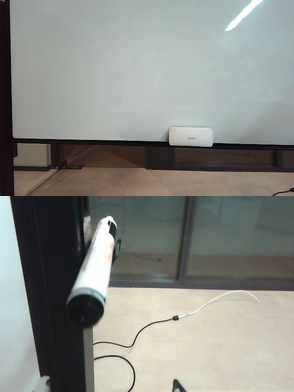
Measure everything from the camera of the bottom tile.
Operator: Hey, is the hand aimed at the marker at (94, 273) to within about 0.4 in?
1. No
2. Yes
Robot: 1
